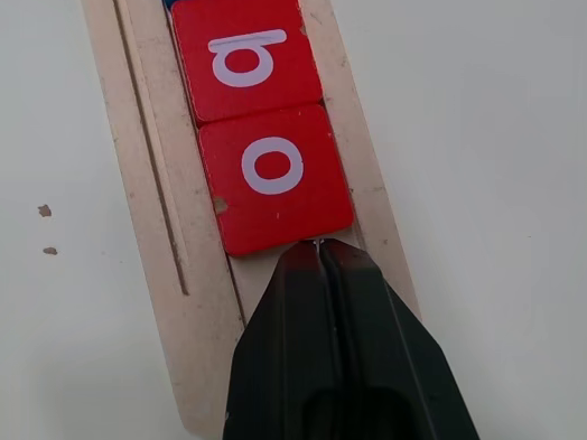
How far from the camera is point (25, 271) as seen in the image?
0.110 m

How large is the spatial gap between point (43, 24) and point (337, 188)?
0.092 m

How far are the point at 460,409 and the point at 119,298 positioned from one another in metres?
0.084

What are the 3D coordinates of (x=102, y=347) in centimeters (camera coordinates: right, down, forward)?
(-4.8, 3.2, 11.0)

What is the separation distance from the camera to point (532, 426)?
133 mm

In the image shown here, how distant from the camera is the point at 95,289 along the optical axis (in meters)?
0.111

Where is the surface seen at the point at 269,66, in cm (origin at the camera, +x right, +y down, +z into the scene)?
(-0.6, -3.8, 10.9)

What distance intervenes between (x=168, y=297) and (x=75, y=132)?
0.051m

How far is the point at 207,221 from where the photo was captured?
0.106m

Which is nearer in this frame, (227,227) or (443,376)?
(443,376)

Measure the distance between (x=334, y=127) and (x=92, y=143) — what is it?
6.4 cm

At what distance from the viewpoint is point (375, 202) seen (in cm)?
11.6

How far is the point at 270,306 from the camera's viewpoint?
0.071m

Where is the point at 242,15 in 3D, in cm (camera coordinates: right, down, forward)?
(-1.3, -5.2, 11.0)

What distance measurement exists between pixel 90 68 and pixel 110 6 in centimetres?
1.7

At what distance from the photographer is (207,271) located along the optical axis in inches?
4.13

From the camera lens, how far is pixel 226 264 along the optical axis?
0.346 feet

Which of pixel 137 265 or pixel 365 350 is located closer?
pixel 365 350

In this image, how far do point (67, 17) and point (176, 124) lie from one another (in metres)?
0.046

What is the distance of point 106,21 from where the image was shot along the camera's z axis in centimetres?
11.2

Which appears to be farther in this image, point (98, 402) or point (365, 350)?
point (98, 402)
